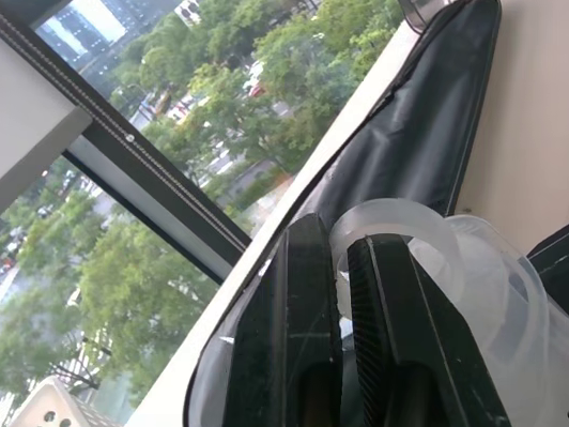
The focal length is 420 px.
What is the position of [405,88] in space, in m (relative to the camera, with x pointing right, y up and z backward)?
(0.145, 0.150, -0.505)

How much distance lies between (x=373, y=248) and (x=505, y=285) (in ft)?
0.150

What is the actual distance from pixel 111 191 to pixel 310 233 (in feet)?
2.801

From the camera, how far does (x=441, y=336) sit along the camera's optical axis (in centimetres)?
6.3

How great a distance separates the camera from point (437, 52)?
1.647ft

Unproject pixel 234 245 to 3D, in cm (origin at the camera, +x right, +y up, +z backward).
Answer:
(-9.5, -6.2, -83.2)

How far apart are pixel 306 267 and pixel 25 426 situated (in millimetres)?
335

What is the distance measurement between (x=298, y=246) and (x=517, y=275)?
6.3cm

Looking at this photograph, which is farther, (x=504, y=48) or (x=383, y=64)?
(x=383, y=64)

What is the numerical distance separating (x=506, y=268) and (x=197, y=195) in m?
0.707

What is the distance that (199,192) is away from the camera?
31.12 inches

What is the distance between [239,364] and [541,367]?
0.266ft

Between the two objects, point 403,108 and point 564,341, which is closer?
point 564,341

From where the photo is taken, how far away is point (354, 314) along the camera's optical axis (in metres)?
0.079

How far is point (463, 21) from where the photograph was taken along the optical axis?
51.5cm

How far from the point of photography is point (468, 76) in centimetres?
44.0

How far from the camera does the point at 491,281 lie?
10.5cm

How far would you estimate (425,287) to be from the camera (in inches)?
2.79

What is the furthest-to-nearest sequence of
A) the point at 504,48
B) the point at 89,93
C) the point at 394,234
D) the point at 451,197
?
1. the point at 89,93
2. the point at 504,48
3. the point at 451,197
4. the point at 394,234

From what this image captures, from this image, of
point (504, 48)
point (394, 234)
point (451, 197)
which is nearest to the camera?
point (394, 234)

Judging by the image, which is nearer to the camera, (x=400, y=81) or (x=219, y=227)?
(x=400, y=81)

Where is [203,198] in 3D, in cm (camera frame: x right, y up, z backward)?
(-14.8, 2.8, -79.2)

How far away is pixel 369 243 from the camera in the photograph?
0.082m
